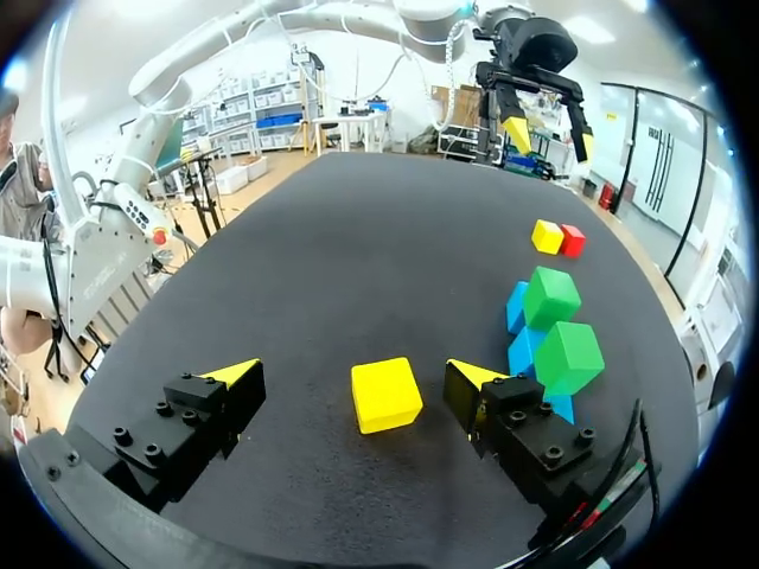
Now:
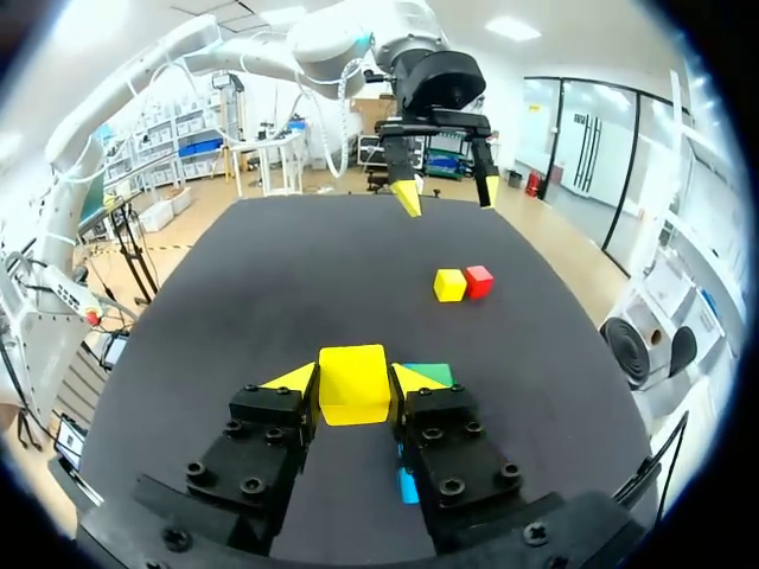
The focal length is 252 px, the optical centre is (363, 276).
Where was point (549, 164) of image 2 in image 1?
[623, 177]
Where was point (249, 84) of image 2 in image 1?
[329, 64]
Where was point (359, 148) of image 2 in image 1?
[440, 136]
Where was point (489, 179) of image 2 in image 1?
[585, 138]
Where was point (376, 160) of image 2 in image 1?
[456, 150]
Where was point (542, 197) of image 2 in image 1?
[614, 211]
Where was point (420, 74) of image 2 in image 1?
[524, 33]
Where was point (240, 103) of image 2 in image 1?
[320, 81]
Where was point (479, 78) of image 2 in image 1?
[573, 45]
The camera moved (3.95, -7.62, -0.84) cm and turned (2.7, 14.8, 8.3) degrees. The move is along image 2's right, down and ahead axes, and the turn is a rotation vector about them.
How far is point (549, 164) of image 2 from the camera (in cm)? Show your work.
Same point in image 1: (623, 177)
Lens distortion: too large to triangulate
Estimated depth ≈ 309.1 cm
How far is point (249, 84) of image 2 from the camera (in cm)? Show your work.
Same point in image 1: (329, 64)
Lens distortion: too large to triangulate
Estimated depth ≈ 290.8 cm
